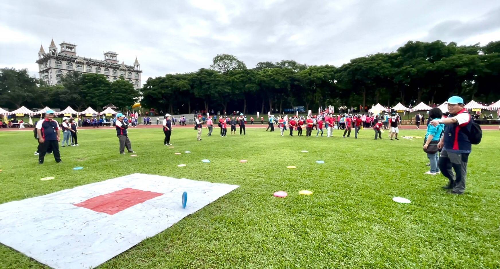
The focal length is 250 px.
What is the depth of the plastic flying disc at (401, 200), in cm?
444.5
